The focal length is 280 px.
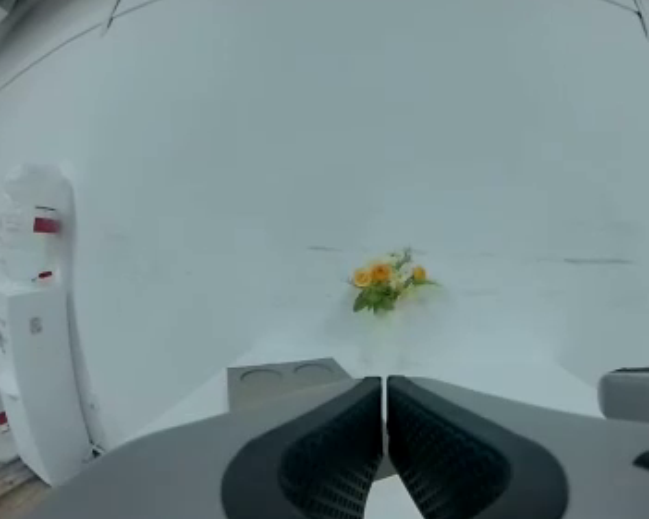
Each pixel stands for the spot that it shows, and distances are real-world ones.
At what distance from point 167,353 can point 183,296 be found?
0.709 feet

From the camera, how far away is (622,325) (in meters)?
0.545

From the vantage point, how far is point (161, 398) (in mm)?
907

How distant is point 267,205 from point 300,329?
0.357 metres

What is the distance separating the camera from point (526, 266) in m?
0.625

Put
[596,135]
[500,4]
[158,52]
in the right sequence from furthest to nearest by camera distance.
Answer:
[158,52] > [500,4] > [596,135]

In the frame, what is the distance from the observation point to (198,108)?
2.776ft

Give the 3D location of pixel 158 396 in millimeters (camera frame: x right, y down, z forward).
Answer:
(-604, 481, 911)

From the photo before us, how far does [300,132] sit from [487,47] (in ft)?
2.088

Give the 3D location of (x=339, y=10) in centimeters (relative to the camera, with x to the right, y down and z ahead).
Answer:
(1.0, -81.7, 72.9)

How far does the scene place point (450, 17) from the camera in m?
0.644

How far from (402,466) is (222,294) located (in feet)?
2.641

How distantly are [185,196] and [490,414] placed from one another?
0.956 metres

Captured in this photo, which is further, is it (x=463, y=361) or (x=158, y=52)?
(x=158, y=52)

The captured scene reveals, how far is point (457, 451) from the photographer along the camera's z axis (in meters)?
0.064

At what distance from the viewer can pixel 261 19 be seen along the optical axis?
0.794 metres

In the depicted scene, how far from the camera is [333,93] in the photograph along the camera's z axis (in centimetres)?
73.7

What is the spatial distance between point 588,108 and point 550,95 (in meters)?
0.146

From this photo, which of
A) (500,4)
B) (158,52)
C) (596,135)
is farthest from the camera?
(158,52)

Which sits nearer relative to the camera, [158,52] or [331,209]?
[331,209]

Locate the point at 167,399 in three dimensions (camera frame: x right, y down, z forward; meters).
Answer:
(-0.563, 0.486, 0.901)

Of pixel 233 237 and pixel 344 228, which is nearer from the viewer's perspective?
pixel 344 228

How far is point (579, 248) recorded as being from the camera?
58.1 cm
